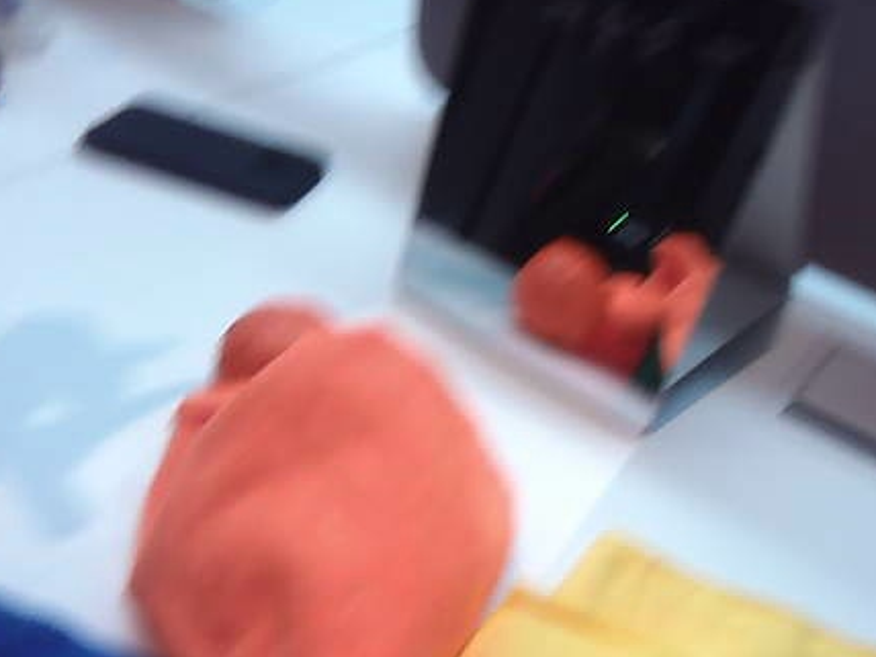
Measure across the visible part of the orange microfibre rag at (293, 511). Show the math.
True size ≈ 16.9 cm
Edge pixels: (161, 467), (499, 580)
Size in the image = √((499 − 161)² + (580 − 467)²) = 356 px
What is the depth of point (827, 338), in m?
0.65
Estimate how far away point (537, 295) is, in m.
0.55
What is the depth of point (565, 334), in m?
0.55
